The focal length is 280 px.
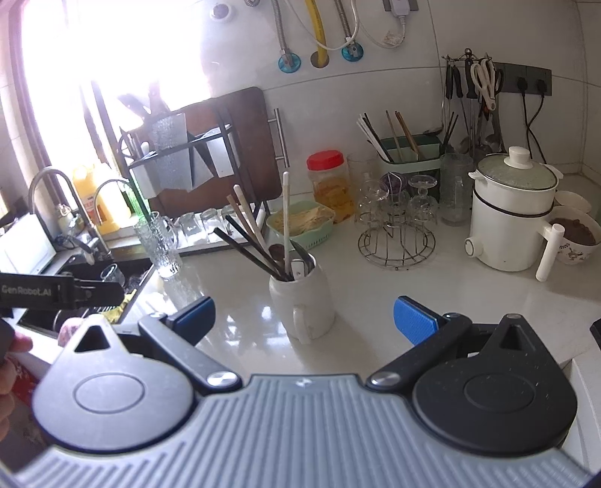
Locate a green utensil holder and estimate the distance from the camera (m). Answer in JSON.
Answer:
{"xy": [409, 158], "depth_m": 0.627}

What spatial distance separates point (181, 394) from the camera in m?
0.046

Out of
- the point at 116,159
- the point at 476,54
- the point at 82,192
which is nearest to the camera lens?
the point at 476,54

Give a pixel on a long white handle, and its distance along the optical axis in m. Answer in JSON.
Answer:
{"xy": [286, 217], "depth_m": 0.376}

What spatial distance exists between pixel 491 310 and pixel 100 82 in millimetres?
1213

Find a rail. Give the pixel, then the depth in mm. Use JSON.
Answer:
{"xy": [473, 60], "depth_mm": 450}

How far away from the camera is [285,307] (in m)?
0.382

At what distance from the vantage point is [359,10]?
1.650ft

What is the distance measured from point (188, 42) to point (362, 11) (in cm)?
45.5

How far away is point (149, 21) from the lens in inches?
20.53

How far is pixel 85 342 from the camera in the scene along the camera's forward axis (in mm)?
60

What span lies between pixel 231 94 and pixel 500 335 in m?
0.721

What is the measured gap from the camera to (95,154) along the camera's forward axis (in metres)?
0.832

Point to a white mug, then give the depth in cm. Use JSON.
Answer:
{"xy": [302, 300], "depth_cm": 37.0}

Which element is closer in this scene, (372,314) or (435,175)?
(372,314)

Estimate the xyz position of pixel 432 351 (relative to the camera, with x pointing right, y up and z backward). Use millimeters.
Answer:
(35, -33, -64)

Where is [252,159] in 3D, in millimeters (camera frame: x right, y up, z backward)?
(-133, 179, -674)

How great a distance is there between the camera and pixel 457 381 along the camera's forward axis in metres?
0.048

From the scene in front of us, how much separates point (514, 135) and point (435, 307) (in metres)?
0.615

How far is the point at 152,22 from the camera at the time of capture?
524mm

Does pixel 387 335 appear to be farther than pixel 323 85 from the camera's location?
No
